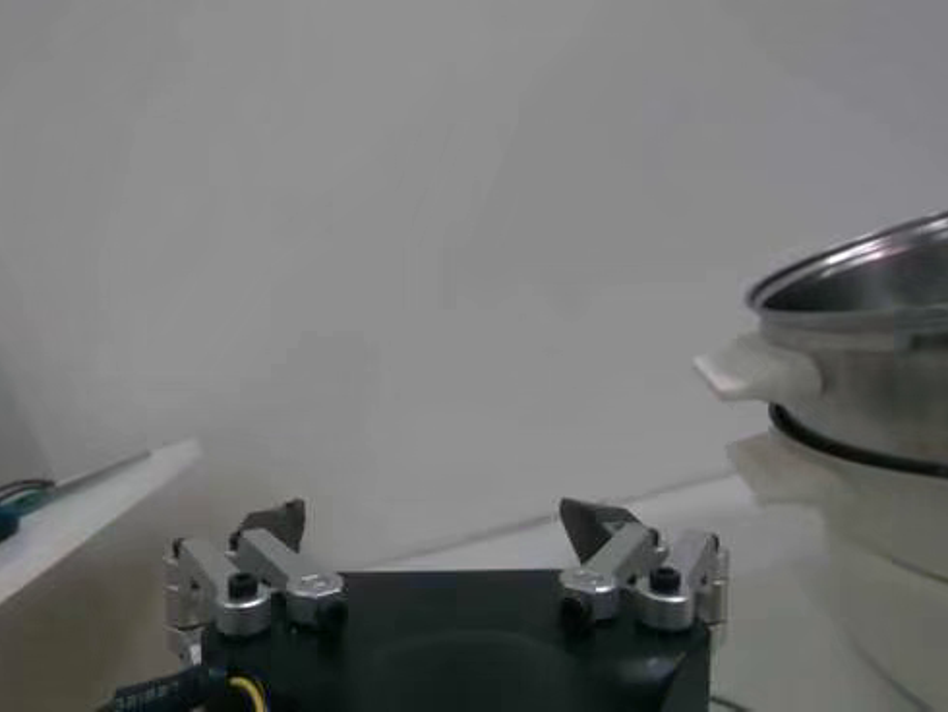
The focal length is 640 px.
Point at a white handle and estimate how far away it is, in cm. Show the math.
Position in the image: (753, 370)
Opposite edges: (695, 367), (817, 367)
Apparent size = 817 − 695 = 122 px
Actual size ≈ 6.4 cm
Depth = focal length × actual size / apparent size = 640 × 6.4 / 122 = 33.6 cm
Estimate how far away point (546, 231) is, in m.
0.64
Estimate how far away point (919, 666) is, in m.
0.30
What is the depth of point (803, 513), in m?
0.53
